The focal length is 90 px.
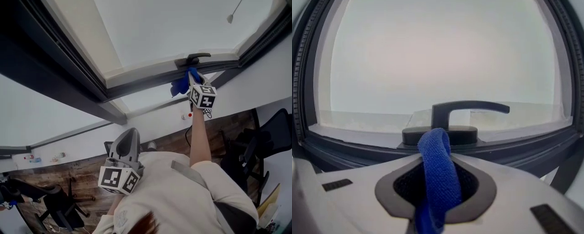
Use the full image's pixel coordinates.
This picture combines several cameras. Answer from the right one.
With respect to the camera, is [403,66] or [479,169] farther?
[403,66]

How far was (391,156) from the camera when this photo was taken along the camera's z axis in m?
0.12

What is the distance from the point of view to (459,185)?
2.93 inches

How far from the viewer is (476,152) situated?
12.2 cm

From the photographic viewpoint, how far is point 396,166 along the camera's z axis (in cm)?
7.6

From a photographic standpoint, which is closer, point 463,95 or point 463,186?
point 463,186

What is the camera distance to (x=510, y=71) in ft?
0.48

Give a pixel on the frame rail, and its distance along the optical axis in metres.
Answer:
(361,148), 0.121 metres

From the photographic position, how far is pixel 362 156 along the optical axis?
0.395 feet

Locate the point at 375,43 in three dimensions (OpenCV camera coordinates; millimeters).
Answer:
(-135, -154, 141)

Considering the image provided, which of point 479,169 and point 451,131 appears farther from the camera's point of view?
point 451,131

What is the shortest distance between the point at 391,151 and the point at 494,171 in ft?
0.41

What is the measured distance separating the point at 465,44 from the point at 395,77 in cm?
14.7

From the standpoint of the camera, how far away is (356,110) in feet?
0.56

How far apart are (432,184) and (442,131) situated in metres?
0.05

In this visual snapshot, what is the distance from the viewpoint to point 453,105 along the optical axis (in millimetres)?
134

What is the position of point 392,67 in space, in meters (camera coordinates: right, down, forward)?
(-0.086, -0.092, 0.152)

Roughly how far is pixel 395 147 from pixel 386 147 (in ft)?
0.05

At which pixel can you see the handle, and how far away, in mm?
(440, 116), 135 mm

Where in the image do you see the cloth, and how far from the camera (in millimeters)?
(440, 169), 75 millimeters
